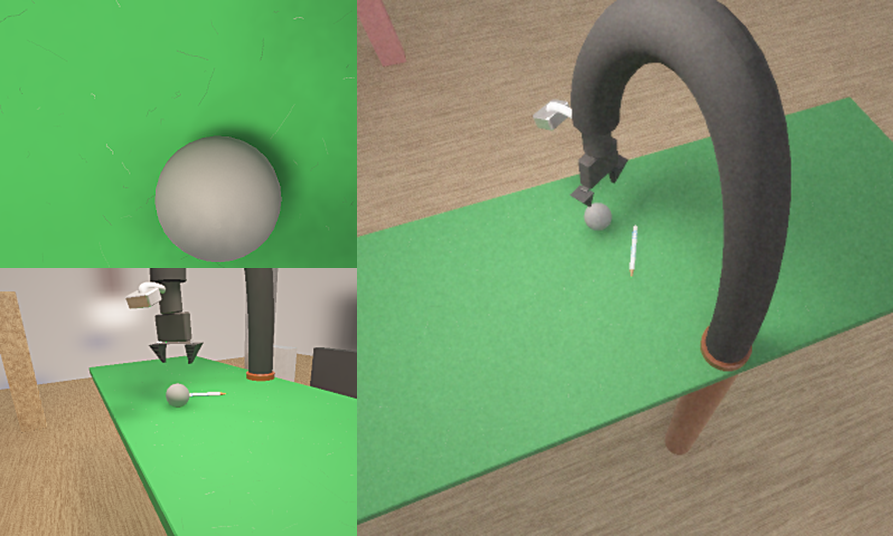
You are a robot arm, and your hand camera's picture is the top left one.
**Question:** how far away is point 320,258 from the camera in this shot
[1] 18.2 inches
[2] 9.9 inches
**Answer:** 2

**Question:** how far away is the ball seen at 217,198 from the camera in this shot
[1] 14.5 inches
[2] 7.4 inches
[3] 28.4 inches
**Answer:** 2

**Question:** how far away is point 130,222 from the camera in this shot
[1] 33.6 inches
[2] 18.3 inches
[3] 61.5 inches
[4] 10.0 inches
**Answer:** 4

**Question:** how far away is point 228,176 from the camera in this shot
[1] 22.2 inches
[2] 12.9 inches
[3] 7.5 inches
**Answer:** 3

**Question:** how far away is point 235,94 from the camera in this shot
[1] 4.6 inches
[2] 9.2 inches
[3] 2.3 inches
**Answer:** 2

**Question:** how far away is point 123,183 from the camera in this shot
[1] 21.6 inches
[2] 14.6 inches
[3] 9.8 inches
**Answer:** 3

